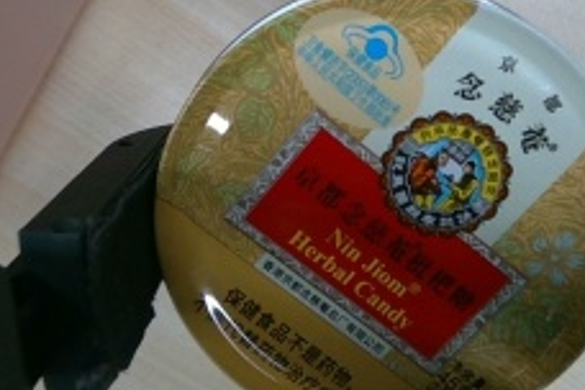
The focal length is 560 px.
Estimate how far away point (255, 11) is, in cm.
18.0
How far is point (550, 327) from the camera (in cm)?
7.2
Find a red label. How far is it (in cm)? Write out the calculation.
Location: (411, 275)
Opposite edges: (283, 173), (467, 320)
Apparent size = sqrt((467 - 283)^2 + (320 - 173)^2) = 236 px
True size ≈ 3.0 cm
Depth = focal length * true size / apparent size = 560 * 3.0 / 236 = 7.1 cm
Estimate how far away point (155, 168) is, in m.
0.078
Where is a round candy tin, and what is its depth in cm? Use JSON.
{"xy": [396, 175], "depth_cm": 6.8}
